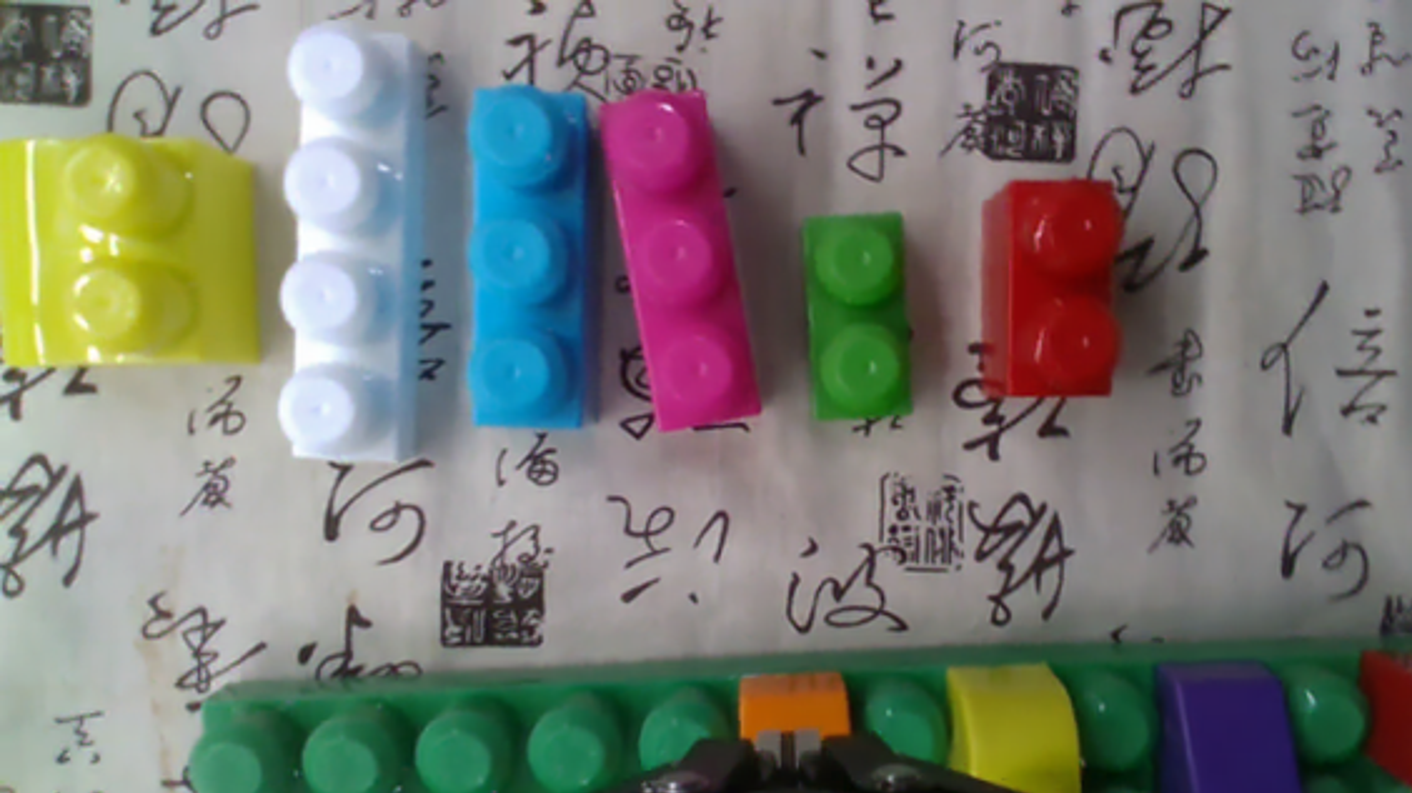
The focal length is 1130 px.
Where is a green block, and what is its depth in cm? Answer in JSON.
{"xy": [859, 333], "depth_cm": 32.6}
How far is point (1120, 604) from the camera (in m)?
0.370
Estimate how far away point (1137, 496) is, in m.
0.370
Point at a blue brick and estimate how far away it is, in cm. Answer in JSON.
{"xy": [532, 253], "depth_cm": 30.0}
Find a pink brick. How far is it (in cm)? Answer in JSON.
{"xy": [659, 148], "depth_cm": 30.0}
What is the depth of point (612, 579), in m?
0.361
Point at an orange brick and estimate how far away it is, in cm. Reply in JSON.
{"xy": [787, 701], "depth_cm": 32.4}
